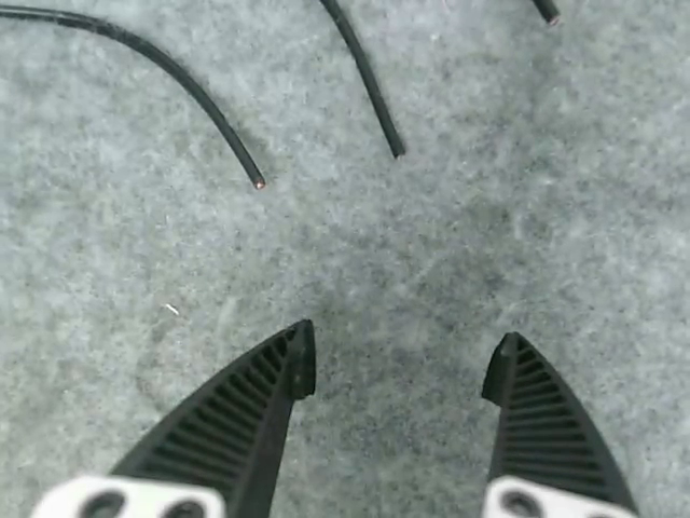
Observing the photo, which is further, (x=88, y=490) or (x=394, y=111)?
(x=394, y=111)

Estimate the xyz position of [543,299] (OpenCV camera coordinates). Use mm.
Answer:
(53, 11, 139)

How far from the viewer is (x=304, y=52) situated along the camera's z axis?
0.146 metres

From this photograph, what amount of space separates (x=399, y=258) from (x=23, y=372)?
0.110 m

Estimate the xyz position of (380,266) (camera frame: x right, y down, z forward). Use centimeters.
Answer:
(0.7, 0.2, 13.9)

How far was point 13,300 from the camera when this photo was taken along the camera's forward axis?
138 mm

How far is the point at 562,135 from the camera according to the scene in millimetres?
144

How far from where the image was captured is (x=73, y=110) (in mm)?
144

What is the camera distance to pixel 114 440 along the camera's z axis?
13.4cm

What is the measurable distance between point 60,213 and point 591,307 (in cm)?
15.4

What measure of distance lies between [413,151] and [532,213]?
3.9 centimetres

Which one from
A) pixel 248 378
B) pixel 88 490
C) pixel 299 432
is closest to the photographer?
pixel 88 490

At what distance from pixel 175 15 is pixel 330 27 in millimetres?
47

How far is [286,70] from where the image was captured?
14.6cm

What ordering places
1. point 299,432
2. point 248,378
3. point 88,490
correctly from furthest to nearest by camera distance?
1. point 299,432
2. point 248,378
3. point 88,490

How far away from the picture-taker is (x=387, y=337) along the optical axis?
13.7 centimetres

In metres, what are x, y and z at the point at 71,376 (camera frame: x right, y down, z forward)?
(-0.079, 0.032, 0.136)

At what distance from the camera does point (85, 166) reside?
0.466 feet

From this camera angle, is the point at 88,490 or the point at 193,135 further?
the point at 193,135

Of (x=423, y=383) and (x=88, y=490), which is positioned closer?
(x=88, y=490)

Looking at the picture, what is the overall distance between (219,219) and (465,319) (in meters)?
0.076

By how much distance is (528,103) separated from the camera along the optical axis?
0.145 m

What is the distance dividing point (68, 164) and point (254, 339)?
7.5 cm
